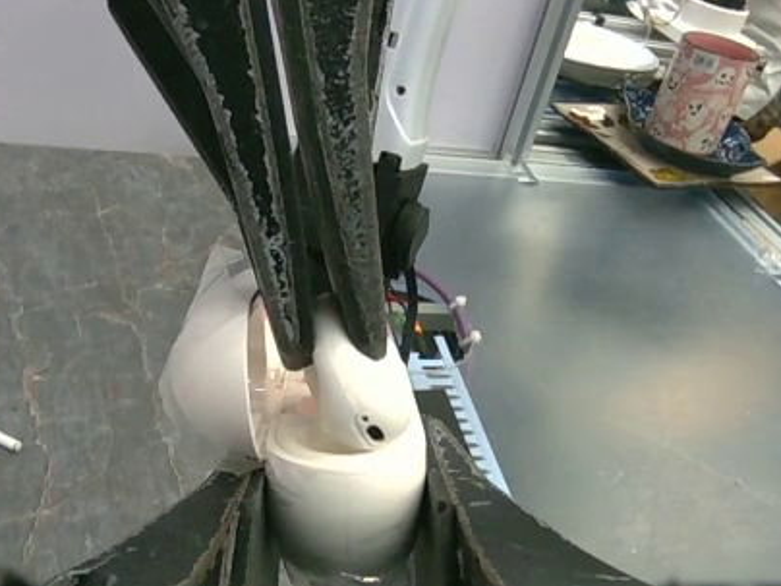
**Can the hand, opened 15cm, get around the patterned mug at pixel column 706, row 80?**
Yep

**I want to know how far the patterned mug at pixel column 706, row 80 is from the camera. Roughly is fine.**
83cm

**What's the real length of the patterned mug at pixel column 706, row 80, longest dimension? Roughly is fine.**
13cm

